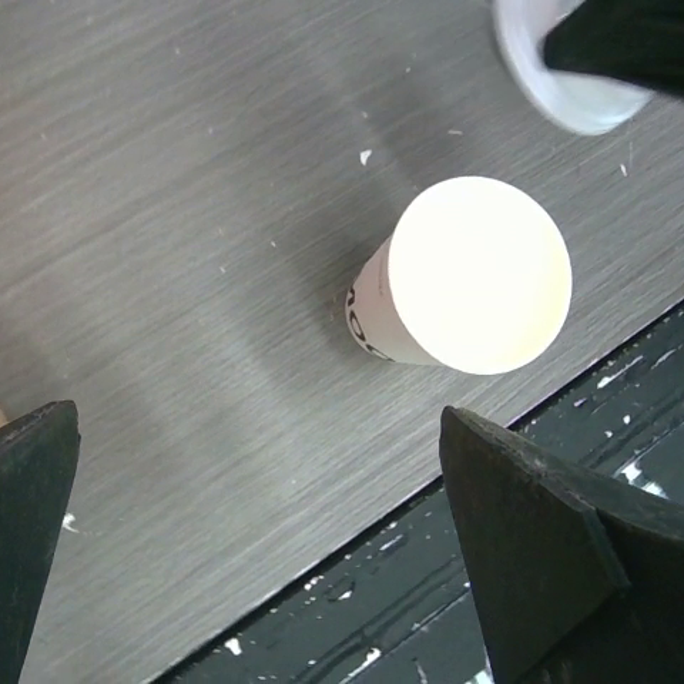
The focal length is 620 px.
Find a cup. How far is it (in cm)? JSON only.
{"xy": [458, 295], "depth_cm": 26.9}
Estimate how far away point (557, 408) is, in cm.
39.3
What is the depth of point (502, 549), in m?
0.111
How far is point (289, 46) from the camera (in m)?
0.385
